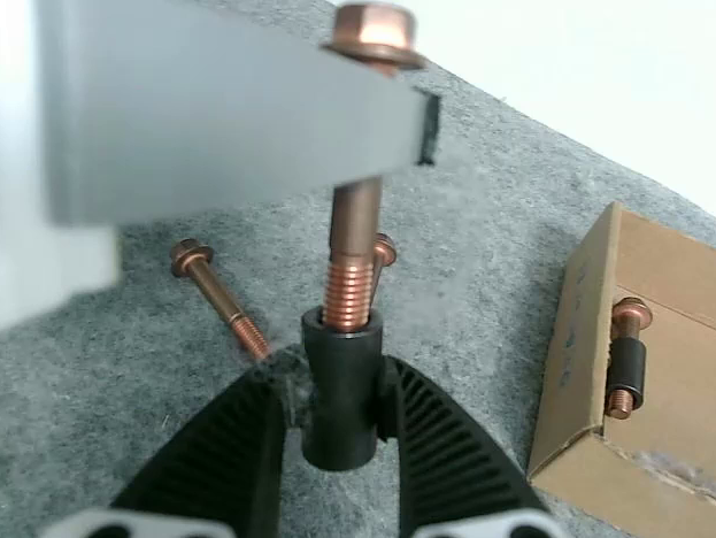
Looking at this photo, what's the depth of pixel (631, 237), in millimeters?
That's 303 mm.
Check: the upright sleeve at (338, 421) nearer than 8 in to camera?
Yes
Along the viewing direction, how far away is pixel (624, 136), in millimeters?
Approximately 449 mm.
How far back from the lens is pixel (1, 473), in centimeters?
17.4 cm or so.
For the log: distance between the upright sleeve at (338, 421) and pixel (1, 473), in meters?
Around 0.133 m.
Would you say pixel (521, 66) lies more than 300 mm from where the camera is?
Yes
